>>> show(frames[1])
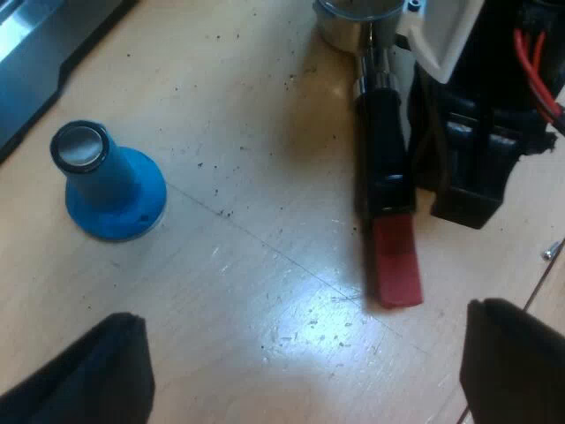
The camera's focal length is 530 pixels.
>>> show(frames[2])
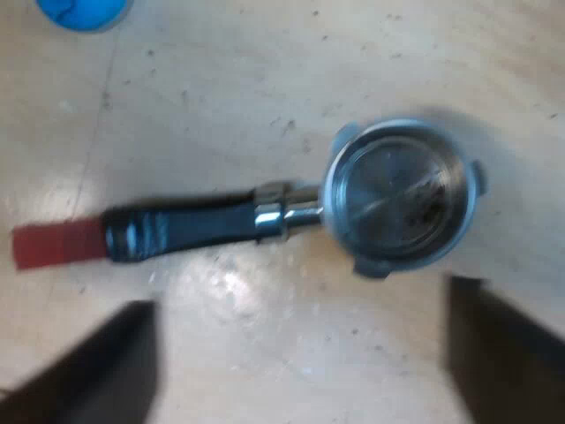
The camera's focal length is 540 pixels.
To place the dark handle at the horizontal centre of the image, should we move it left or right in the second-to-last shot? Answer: left
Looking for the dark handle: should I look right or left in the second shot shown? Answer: left
